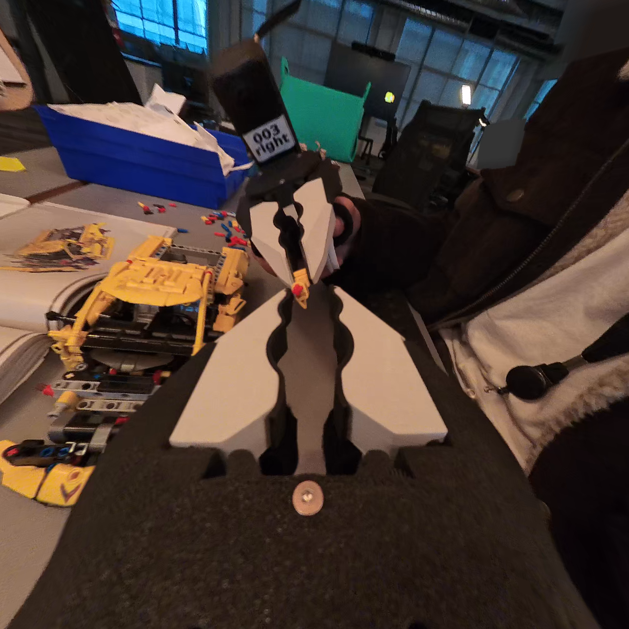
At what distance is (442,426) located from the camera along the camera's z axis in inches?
2.63

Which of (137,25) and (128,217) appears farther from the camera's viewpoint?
(137,25)

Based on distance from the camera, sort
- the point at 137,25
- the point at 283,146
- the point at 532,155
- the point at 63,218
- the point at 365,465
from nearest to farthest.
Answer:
the point at 365,465 → the point at 283,146 → the point at 532,155 → the point at 63,218 → the point at 137,25

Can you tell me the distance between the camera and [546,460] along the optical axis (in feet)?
0.719

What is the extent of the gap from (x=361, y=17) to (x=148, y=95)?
415.4 cm

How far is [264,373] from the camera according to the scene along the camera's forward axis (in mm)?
82

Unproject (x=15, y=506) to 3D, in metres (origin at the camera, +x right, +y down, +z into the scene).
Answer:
(-0.162, 0.105, 0.143)

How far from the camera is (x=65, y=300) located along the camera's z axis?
21.9 centimetres

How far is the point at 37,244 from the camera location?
310 millimetres

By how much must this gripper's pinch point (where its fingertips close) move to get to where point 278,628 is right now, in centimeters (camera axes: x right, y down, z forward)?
(-0.5, 5.8, -11.6)

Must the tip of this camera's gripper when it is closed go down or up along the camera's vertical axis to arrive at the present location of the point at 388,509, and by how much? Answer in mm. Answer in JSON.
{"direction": "down", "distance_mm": 50}

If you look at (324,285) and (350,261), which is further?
(324,285)

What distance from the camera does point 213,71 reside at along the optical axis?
0.183 m

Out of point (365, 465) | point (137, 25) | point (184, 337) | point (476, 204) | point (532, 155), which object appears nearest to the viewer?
point (365, 465)

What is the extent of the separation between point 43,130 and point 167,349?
389.1cm

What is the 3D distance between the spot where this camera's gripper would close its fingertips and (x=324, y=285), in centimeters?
23.8

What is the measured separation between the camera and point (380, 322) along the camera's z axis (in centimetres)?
10.5

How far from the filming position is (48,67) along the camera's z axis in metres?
2.597

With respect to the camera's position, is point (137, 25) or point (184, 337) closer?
point (184, 337)

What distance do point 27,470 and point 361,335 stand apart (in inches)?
7.70

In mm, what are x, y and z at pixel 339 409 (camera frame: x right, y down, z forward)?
(7, 27, 75)

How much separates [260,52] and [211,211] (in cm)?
36.5

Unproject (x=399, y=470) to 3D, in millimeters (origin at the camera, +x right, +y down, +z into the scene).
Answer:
(21, 38, 63)

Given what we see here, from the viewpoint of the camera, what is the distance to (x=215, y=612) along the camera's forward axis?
0.038 meters

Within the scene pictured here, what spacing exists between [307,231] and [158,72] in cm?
590.3

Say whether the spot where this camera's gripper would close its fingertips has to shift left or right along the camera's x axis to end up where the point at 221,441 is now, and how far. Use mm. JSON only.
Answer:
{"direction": "left", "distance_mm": 22}
